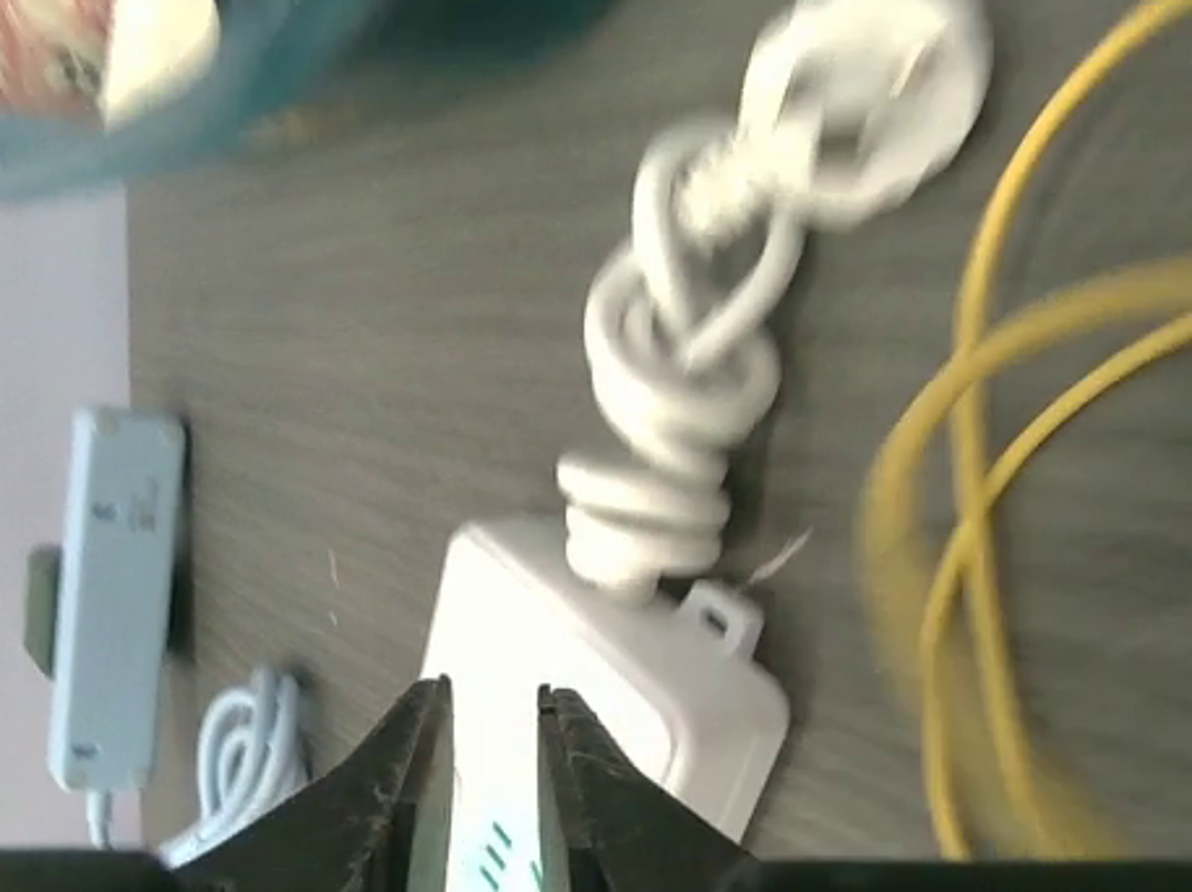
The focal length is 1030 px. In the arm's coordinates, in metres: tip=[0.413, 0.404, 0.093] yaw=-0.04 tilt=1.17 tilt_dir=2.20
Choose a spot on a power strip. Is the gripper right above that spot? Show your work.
Power strip: at (669, 674)
Where the gripper would land: (701, 686)
Offset right in the picture ~ -0.005 m
Offset up in the picture ~ 0.002 m
Picture right, in the arm's axes = (cos(yaw), sin(yaw)) = (cos(-0.04), sin(-0.04)) = (0.999, -0.040)
Picture up, in the arm's axes = (-sin(yaw), cos(yaw)) = (0.040, 0.999)
Move = offset right * picture right + offset up * picture up = -0.005 * (0.999, -0.040) + 0.002 * (0.040, 0.999) = (-0.005, 0.002) m
Goal = tip + move = (0.413, 0.404) + (-0.005, 0.002) = (0.408, 0.406) m
Length of the move = sqrt((-0.005)**2 + 0.002**2) = 0.005 m
Lined up (within 0.02 m)? 0.005 < 0.02, so yes
